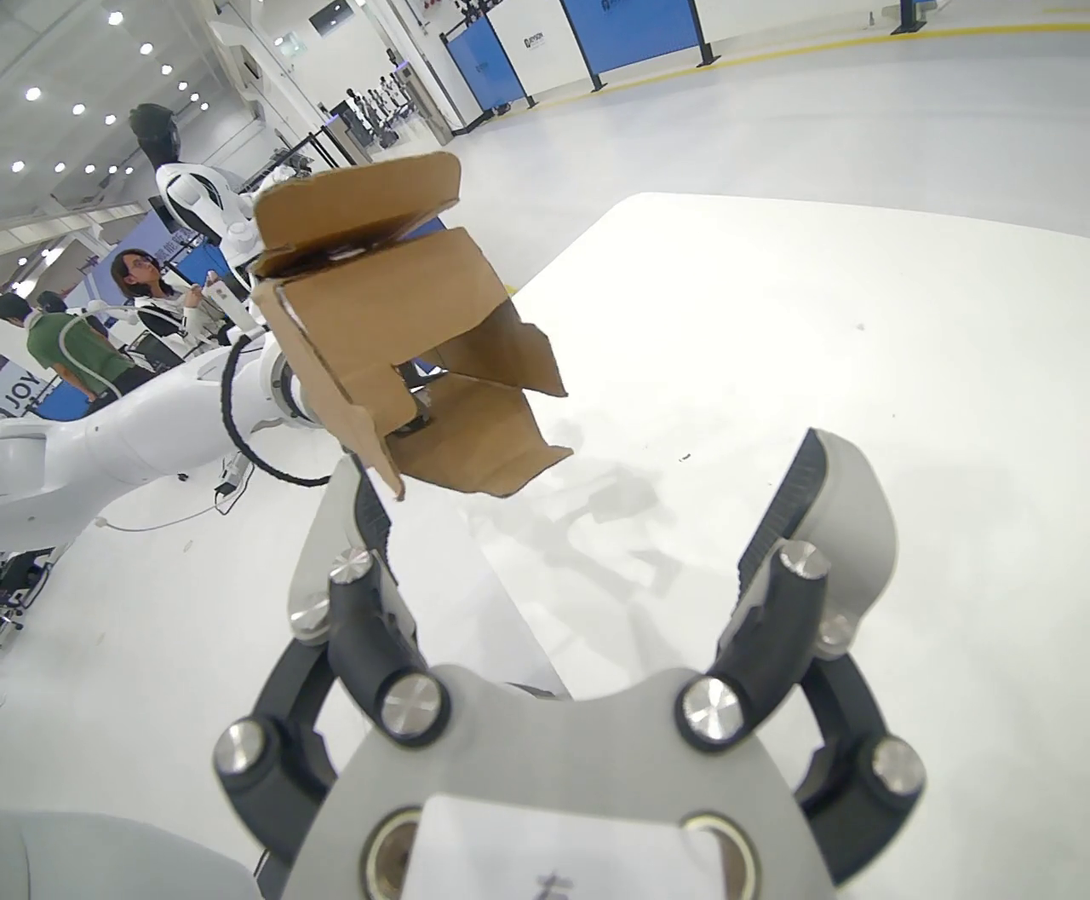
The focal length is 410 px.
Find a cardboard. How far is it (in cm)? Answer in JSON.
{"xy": [353, 301], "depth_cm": 15.1}
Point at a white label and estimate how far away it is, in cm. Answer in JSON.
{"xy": [471, 848], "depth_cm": 4.3}
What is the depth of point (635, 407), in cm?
44.6
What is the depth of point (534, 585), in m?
0.37
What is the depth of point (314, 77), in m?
4.97
